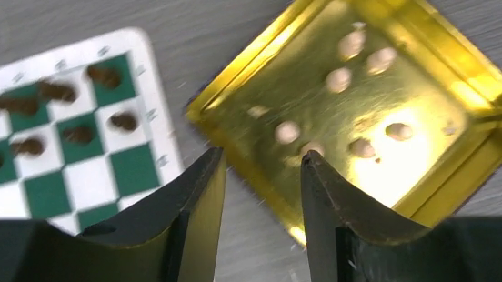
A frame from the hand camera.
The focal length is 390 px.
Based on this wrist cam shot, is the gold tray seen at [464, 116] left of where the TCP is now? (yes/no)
No

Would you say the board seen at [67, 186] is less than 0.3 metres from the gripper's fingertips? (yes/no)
Yes

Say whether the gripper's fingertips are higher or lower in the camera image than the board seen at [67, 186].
Higher

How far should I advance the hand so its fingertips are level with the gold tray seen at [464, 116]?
10.4 centimetres

